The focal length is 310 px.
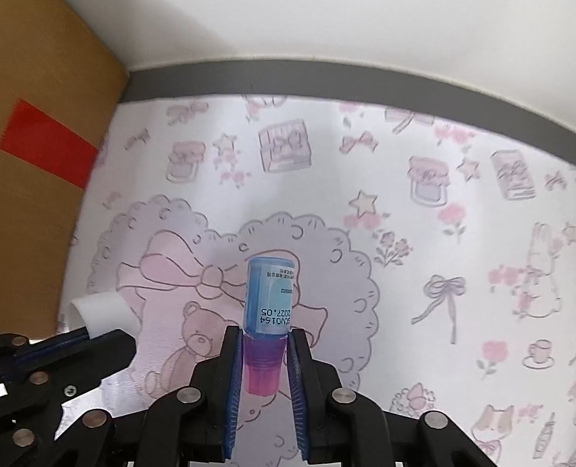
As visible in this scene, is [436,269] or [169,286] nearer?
[436,269]

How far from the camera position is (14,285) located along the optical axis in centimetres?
18.6

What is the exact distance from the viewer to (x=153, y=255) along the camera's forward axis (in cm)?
24.1

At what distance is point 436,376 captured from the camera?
0.19m

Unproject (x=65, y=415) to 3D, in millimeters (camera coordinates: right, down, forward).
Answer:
(-226, 185, 212)

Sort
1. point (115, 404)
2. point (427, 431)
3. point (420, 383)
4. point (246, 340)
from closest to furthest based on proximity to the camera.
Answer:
1. point (427, 431)
2. point (246, 340)
3. point (420, 383)
4. point (115, 404)

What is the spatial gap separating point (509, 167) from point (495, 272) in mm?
97

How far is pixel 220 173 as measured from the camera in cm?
25.1

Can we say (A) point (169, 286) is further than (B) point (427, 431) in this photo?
Yes

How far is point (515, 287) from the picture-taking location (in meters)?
0.19

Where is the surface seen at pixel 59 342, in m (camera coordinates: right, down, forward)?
(-0.098, 0.046, 0.099)

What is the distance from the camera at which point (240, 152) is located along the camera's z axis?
253 millimetres

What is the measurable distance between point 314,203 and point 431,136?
0.393ft

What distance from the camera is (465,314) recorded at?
19.6 centimetres

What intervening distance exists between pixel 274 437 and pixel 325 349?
78mm

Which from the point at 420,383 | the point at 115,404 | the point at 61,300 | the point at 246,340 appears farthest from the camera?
the point at 61,300

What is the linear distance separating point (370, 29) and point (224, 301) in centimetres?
26.1

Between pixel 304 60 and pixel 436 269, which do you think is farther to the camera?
pixel 304 60

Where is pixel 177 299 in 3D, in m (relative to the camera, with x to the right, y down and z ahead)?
(-0.087, 0.052, 0.228)

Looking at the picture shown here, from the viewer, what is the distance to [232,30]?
0.24 meters

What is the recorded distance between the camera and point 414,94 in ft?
0.81

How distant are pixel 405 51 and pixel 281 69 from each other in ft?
0.40

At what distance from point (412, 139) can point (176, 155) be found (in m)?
0.21
